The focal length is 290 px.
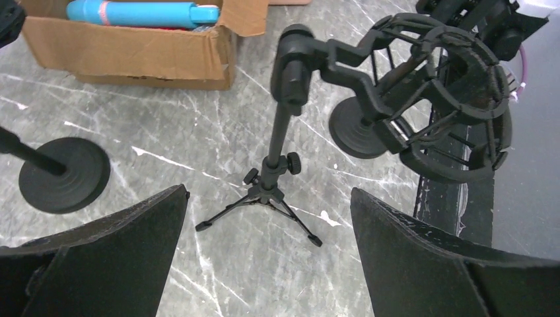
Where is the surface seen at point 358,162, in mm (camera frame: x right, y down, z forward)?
(126, 4, 450)

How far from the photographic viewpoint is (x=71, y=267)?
0.067 m

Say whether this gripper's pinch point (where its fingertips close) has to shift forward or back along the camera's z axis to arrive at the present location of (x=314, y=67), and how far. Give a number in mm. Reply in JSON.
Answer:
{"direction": "back", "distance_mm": 22}

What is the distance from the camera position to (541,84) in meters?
0.545

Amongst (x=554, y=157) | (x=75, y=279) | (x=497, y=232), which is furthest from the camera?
(x=554, y=157)

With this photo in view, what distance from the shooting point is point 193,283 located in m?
0.364

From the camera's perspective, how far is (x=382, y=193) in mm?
435

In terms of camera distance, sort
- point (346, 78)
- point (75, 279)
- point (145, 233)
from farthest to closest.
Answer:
point (346, 78) → point (145, 233) → point (75, 279)

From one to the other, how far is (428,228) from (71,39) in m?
0.427

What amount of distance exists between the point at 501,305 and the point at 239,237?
360 mm

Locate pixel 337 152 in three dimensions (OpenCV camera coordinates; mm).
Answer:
(93, -12, 453)

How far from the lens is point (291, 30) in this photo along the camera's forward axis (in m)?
0.125

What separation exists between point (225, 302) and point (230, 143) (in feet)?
0.725

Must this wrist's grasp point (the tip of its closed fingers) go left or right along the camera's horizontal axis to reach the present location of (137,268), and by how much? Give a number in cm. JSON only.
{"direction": "left", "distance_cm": 4.3}

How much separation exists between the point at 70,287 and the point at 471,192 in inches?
20.45

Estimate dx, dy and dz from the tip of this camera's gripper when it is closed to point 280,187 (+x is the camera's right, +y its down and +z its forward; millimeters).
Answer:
(9, 22, 274)

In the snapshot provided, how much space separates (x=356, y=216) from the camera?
5.37 inches

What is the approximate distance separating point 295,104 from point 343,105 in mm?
371

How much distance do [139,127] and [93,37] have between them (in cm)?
13.6

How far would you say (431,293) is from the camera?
70mm

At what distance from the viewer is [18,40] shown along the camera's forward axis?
468 mm

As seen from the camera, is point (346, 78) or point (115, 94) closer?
point (346, 78)

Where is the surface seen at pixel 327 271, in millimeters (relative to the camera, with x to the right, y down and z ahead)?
(65, 151, 386)

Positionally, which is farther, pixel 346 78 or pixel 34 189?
pixel 34 189

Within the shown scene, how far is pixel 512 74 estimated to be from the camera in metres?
0.549

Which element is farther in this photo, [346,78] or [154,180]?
[154,180]

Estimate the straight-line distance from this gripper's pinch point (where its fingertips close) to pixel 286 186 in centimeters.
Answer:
27.7
